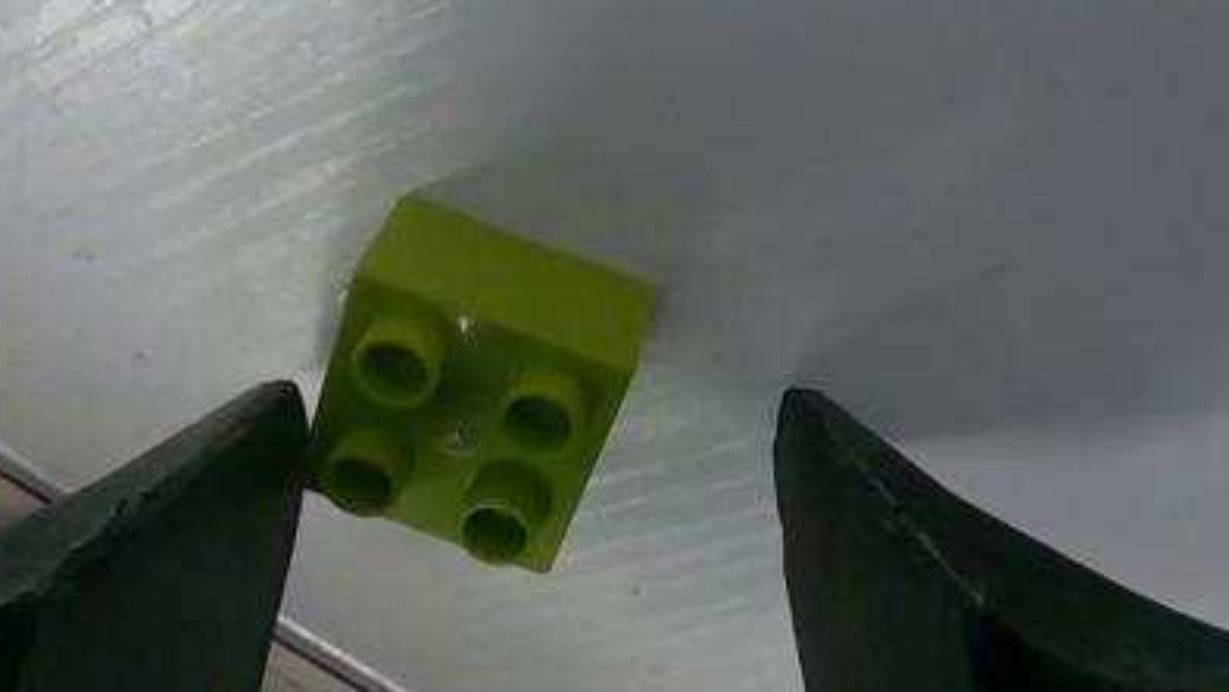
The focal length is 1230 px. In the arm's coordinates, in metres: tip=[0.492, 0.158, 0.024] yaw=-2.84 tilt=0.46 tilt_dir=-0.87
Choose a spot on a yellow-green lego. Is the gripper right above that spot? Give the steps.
Yellow-green lego: pixel (488, 347)
Where the gripper would land: (535, 416)
Error right in the image ~ -0.002 m
Error up in the image ~ 0.017 m
Image right, in the arm's axes = (cos(yaw), sin(yaw)) = (cos(-2.84), sin(-2.84)) = (-0.955, -0.297)
Image up, in the arm's axes = (-sin(yaw), cos(yaw)) = (0.297, -0.955)
Move = error right * image right + error up * image up = -0.002 * (-0.955, -0.297) + 0.017 * (0.297, -0.955) = (0.007, -0.016) m
Target = tip + move = (0.492, 0.158) + (0.007, -0.016) = (0.499, 0.142) m
Length of the move = sqrt(0.007**2 + (-0.016)**2) = 0.017 m
Lined up (within 0.02 m)? 0.017 < 0.02, so yes
